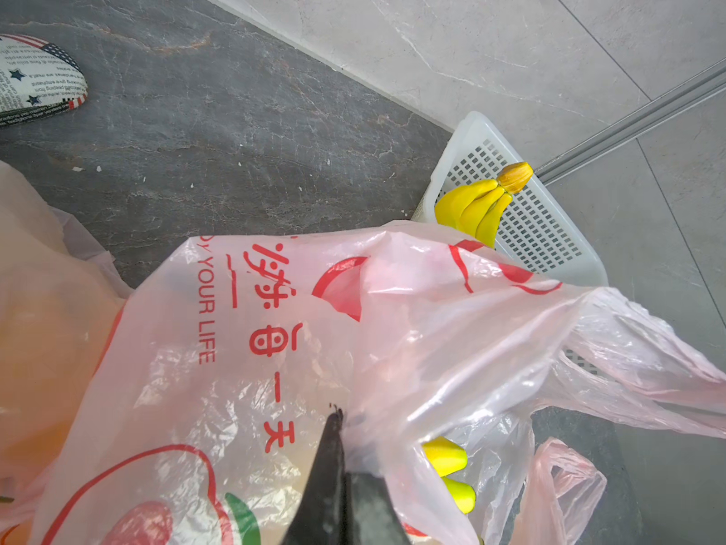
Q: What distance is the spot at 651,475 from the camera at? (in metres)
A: 0.62 m
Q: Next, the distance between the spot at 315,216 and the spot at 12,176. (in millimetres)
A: 249 mm
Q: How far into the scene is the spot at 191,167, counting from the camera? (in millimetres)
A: 296 mm
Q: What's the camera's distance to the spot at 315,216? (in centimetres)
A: 36 cm
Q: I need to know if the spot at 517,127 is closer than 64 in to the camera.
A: yes
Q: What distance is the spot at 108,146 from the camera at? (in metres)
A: 0.26 m
